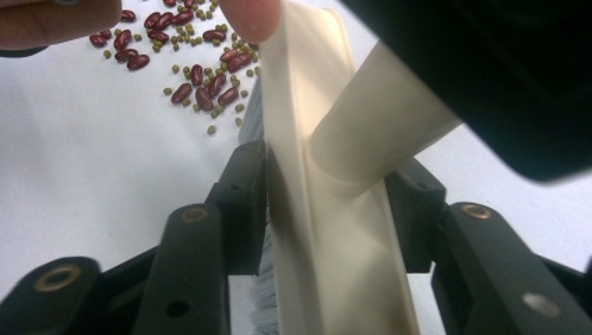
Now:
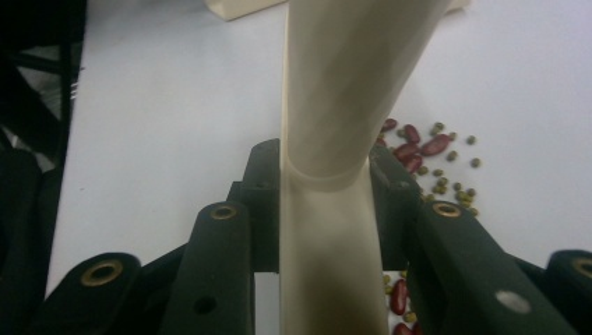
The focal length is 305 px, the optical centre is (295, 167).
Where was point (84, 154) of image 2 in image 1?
out of view
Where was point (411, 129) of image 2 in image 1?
out of view
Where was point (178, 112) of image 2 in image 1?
out of view
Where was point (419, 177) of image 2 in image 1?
[200, 5]
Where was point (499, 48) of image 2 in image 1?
out of view
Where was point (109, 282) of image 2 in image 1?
on the gripper
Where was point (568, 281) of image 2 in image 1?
on the gripper
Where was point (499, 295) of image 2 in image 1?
on the gripper
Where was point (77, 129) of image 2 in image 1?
out of view
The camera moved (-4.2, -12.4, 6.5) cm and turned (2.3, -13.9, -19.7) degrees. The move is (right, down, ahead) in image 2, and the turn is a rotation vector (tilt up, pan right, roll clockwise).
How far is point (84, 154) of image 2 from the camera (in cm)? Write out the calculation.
Match in image 1: out of view, so can't triangulate
Depth ≈ 21.3 cm
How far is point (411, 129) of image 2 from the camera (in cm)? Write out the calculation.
Match in image 1: out of view, so can't triangulate
Depth ≈ 18.2 cm
